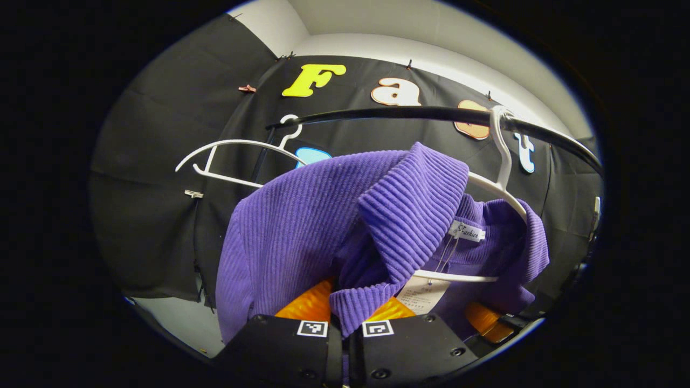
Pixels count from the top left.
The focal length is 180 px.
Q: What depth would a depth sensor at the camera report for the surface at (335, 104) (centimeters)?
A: around 68.6 cm
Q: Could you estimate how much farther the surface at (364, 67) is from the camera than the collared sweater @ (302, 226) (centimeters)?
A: around 57.7 cm
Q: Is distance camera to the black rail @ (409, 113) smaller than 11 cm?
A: no
